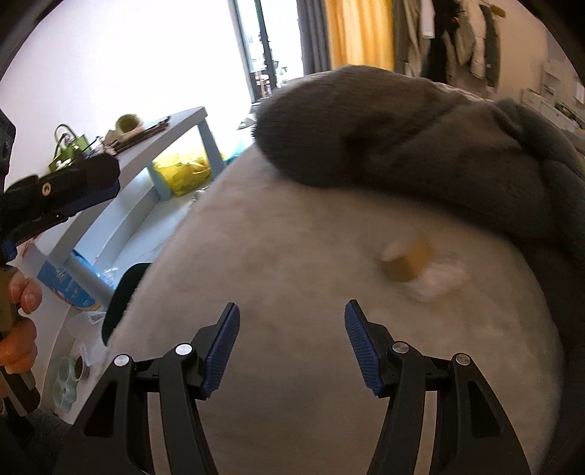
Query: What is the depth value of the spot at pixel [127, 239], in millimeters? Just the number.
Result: 951
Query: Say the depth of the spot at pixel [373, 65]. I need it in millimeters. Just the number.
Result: 1170
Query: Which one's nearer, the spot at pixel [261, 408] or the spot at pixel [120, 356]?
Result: spot at pixel [120, 356]
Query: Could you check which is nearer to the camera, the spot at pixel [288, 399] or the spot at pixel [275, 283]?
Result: spot at pixel [288, 399]
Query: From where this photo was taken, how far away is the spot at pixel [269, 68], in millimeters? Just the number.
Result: 1672
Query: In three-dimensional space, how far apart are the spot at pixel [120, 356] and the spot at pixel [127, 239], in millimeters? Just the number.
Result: 1201
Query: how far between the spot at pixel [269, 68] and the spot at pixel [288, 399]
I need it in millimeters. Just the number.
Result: 2415
